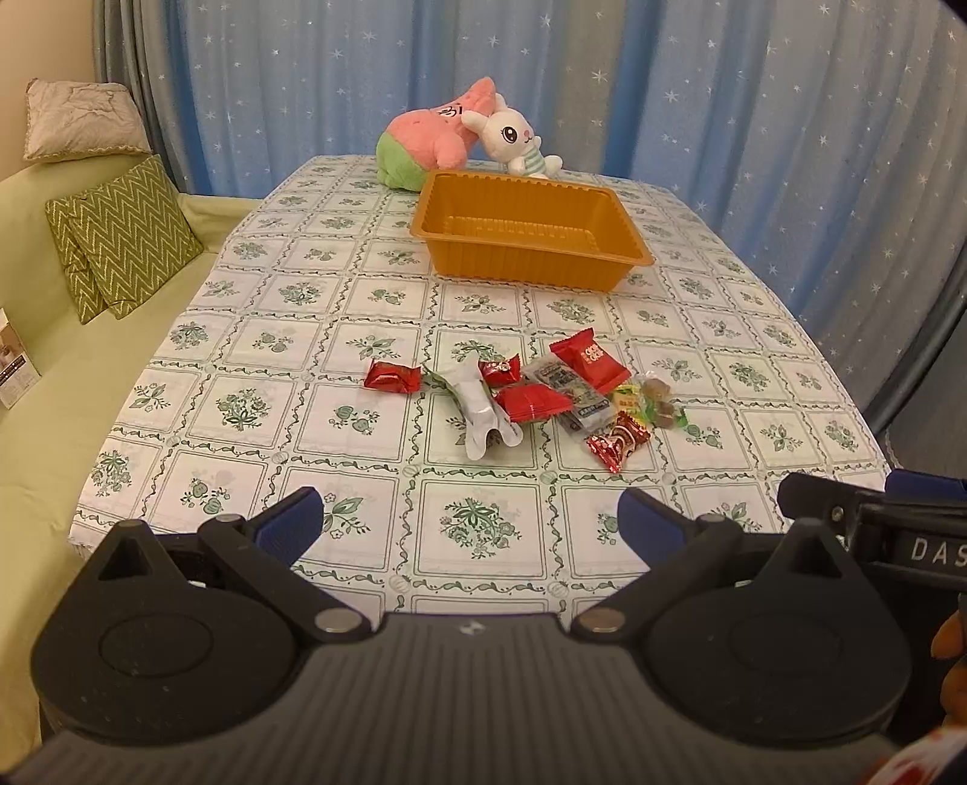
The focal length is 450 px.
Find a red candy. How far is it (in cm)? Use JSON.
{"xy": [596, 366], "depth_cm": 38.7}
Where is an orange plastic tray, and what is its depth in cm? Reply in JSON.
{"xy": [485, 224], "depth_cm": 60.7}
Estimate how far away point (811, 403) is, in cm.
40.2
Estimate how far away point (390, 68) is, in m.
0.872
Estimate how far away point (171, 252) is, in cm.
104.1
